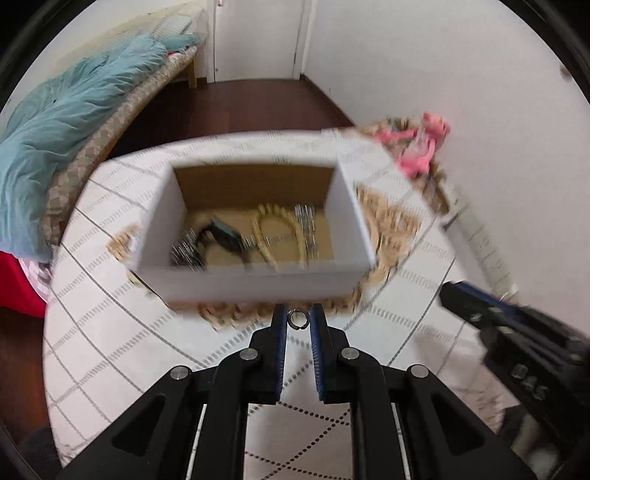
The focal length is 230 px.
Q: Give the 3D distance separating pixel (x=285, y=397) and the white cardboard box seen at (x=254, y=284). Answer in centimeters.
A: 10.0 cm
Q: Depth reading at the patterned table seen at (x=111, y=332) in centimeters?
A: 15.9 cm
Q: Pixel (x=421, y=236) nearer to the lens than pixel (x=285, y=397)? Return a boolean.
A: false
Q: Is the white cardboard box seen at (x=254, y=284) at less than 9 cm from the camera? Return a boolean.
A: false
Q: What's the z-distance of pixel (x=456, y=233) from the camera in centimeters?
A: 65.4 cm
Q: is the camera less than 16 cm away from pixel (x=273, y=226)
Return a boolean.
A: false
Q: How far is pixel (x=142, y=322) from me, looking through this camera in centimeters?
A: 17.3 cm
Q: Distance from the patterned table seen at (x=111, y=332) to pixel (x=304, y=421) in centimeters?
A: 20.2 cm
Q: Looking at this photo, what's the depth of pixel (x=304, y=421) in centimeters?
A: 15.0 cm
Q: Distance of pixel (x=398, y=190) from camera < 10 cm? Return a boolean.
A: false
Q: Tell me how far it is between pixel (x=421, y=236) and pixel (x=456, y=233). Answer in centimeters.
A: 54.9 cm
